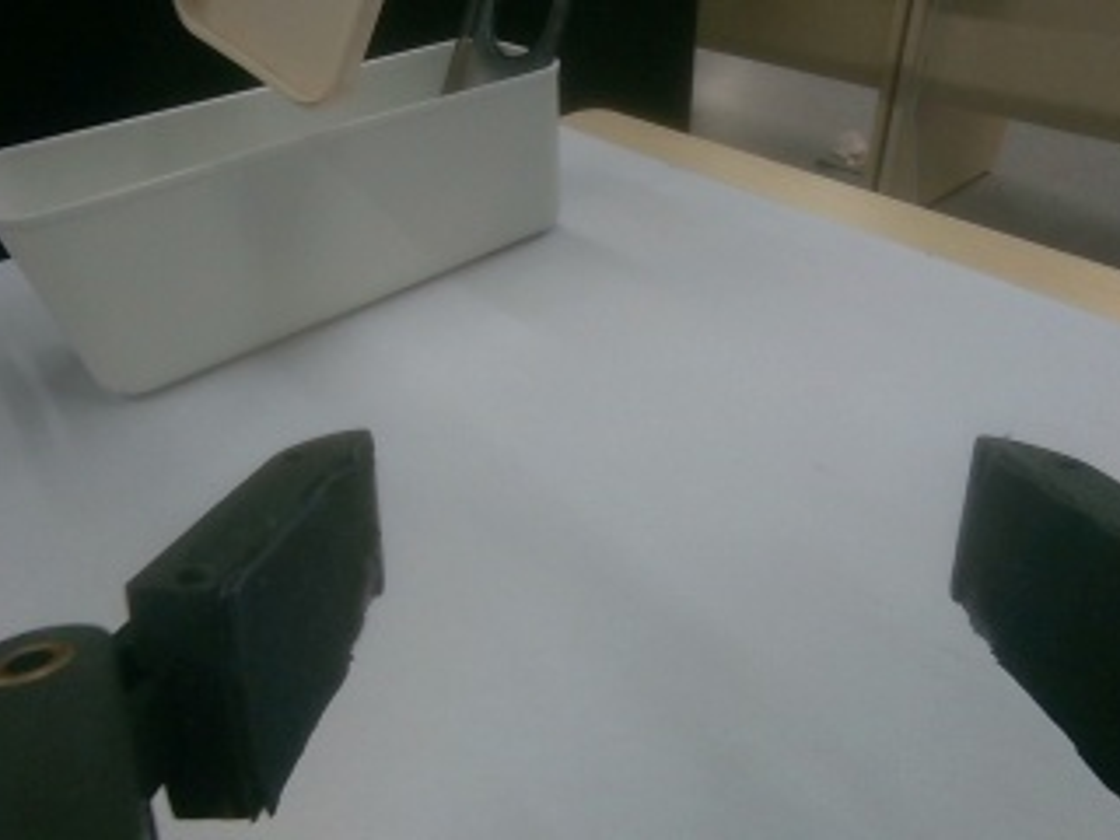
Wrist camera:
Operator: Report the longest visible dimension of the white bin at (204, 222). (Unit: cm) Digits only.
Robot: 25.4
